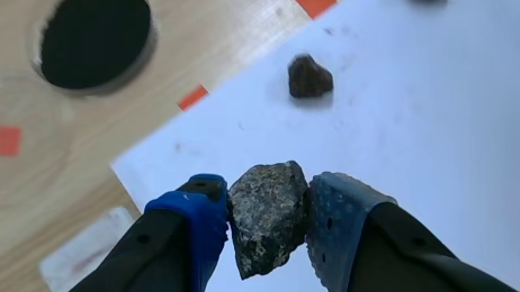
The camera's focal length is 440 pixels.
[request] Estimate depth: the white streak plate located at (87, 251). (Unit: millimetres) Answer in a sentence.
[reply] Looking through the camera, the white streak plate located at (87, 251) is about 258 millimetres away.
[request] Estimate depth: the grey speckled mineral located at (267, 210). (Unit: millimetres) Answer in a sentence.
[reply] Looking through the camera, the grey speckled mineral located at (267, 210) is about 136 millimetres away.
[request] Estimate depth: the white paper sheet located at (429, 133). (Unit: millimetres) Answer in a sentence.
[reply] Looking through the camera, the white paper sheet located at (429, 133) is about 257 millimetres away.
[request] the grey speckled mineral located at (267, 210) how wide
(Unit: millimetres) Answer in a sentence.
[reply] The breadth of the grey speckled mineral located at (267, 210) is about 25 millimetres.
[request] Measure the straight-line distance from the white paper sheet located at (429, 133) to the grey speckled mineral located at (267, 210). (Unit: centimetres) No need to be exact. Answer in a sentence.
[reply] The white paper sheet located at (429, 133) and the grey speckled mineral located at (267, 210) are 17 centimetres apart.
